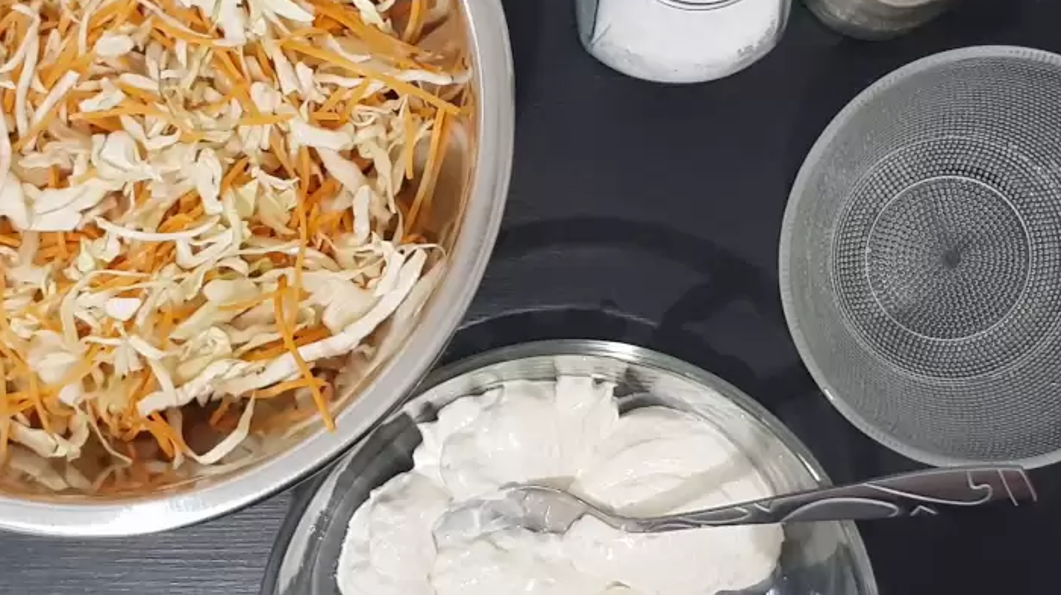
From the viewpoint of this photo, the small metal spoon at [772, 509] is 379 mm away.
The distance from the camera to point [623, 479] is 415 mm.
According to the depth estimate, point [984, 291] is 456 mm from the camera.
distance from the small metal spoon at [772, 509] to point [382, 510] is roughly 104 mm
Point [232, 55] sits 392 mm from the camera.
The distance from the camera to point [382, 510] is 419 mm.
